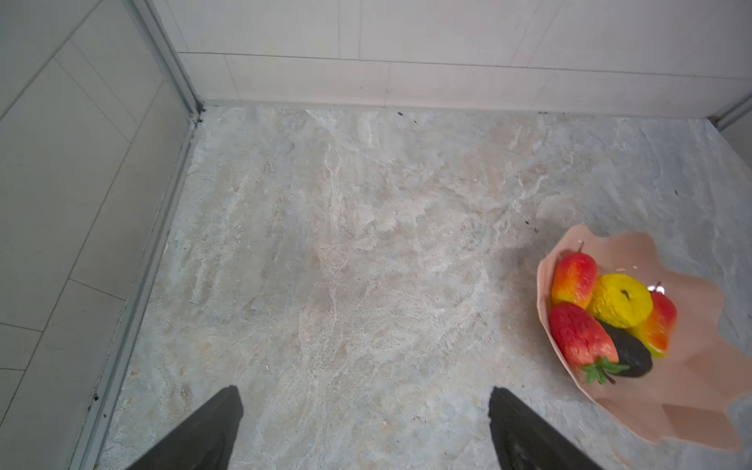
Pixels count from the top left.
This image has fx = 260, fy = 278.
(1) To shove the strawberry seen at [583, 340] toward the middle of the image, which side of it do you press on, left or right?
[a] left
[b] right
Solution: b
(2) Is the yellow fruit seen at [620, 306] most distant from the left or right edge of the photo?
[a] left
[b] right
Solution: a
